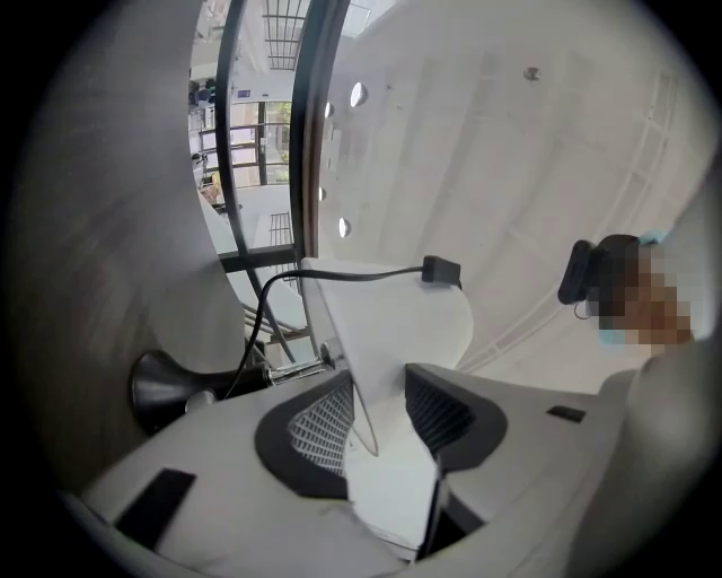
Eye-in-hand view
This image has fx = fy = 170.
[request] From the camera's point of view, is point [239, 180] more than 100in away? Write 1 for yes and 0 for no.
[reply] 1
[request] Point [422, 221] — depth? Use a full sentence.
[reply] Measured from the camera, point [422, 221] is 327.9cm away.
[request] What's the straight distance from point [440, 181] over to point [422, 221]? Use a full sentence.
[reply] A string stretched from point [440, 181] to point [422, 221] would measure 87.3cm.
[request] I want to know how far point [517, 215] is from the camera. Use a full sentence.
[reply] The camera sees point [517, 215] at a depth of 178.0cm.
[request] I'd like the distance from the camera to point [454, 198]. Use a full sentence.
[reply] The estimated depth of point [454, 198] from the camera is 258.0cm.
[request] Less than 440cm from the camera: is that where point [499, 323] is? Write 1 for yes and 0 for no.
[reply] 1
